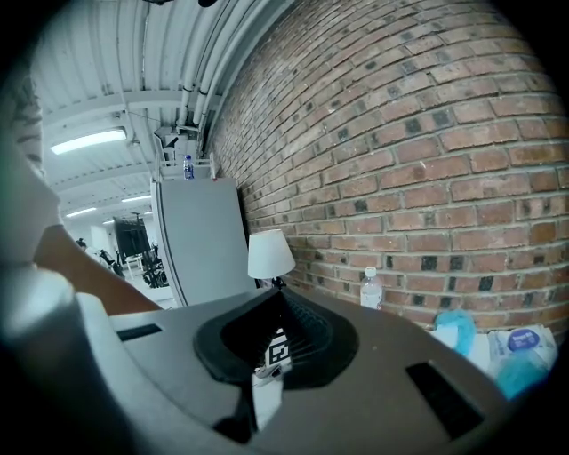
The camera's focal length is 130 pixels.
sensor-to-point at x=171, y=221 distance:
63.8 centimetres
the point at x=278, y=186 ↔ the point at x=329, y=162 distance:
28.9 centimetres
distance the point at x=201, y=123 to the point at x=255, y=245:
172.6 centimetres
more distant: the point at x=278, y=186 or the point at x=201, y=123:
the point at x=201, y=123
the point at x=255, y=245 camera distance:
54.7 centimetres
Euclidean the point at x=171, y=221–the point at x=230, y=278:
51.3 centimetres
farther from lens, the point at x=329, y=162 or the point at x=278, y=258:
the point at x=278, y=258
